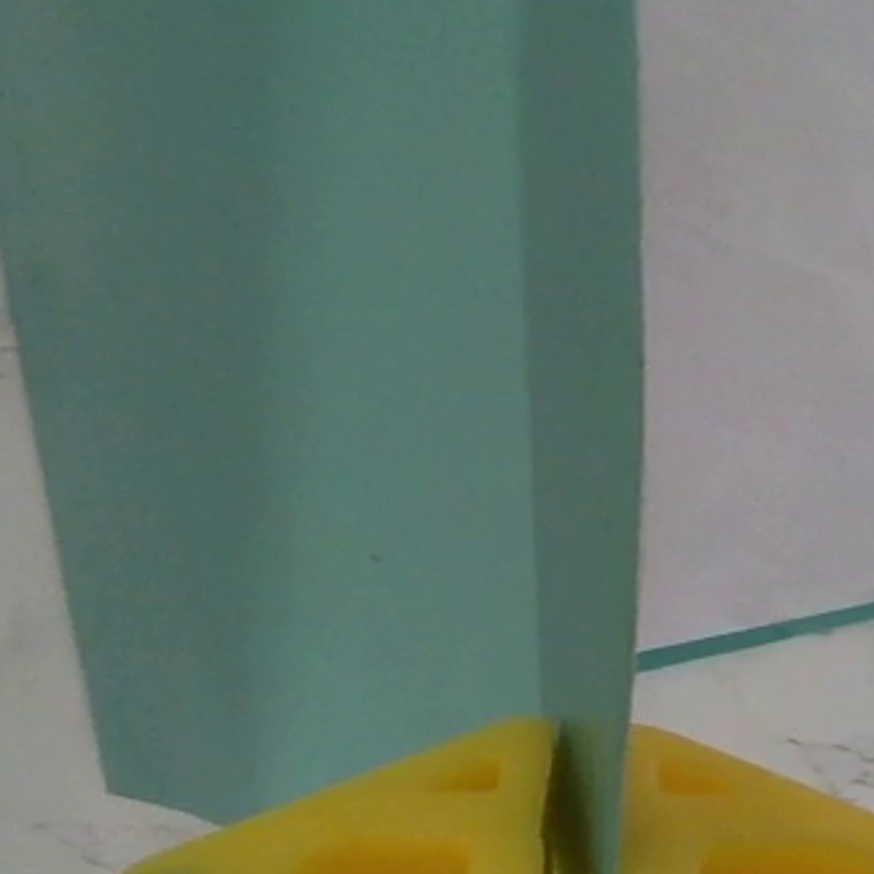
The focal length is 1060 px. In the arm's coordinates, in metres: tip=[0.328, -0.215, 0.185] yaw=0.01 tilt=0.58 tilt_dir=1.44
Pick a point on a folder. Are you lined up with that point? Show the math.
Folder: at (307, 294)
Where the gripper would land: (529, 612)
Gap right in the image ≈ -0.054 m
Gap up in the image ≈ 0.077 m
Image right, in the arm's axes = (cos(yaw), sin(yaw)) = (cos(0.01), sin(0.01)) = (1.000, 0.010)
Image up, in the arm's axes = (-sin(yaw), cos(yaw)) = (-0.010, 1.000)
Move = gap right × image right + gap up × image up = -0.054 × (1.000, 0.010) + 0.077 × (-0.010, 1.000) = (-0.055, 0.076) m
New position = tip + move = (0.328, -0.215) + (-0.055, 0.076) = (0.273, -0.139) m
Distance to move = √((-0.055)² + 0.076²) = 0.094 m
Lined up (within 0.02 m)? 0.094 ≥ 0.02, so no
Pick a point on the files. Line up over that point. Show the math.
Files: at (816, 264)
Where the gripper would land: (529, 612)
Gap right in the image ≈ 0.075 m
Gap up in the image ≈ 0.088 m
Image right, in the arm's axes = (cos(yaw), sin(yaw)) = (cos(0.01), sin(0.01)) = (1.000, 0.010)
Image up, in the arm's axes = (-sin(yaw), cos(yaw)) = (-0.010, 1.000)
Move = gap right × image right + gap up × image up = 0.075 × (1.000, 0.010) + 0.088 × (-0.010, 1.000) = (0.074, 0.089) m
New position = tip + move = (0.328, -0.215) + (0.074, 0.089) = (0.402, -0.126) m
Distance to move = √(0.074² + 0.089²) = 0.116 m
Lined up already (within 0.02 m)? 0.116 ≥ 0.02, so no
